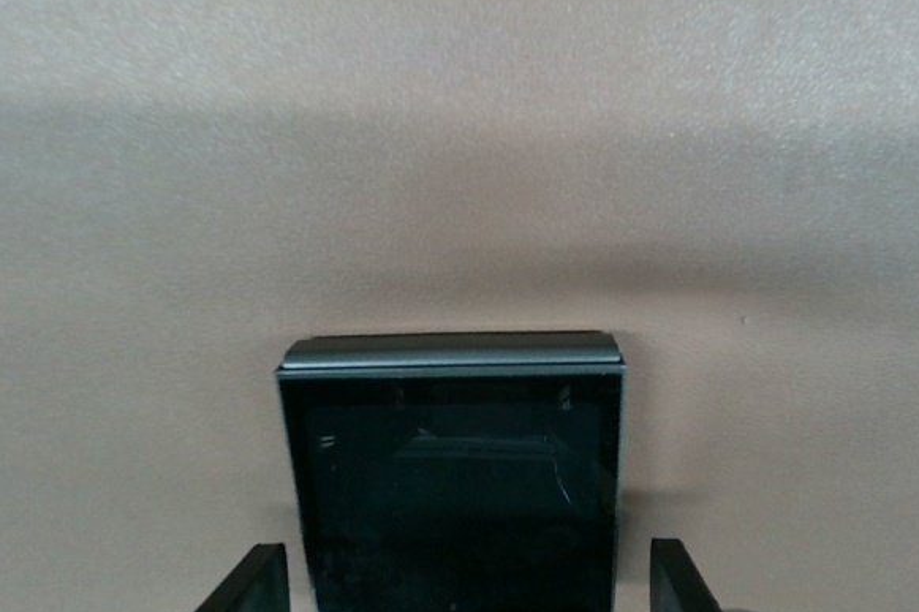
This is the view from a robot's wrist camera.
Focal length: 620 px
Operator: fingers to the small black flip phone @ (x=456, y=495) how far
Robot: 41 mm.
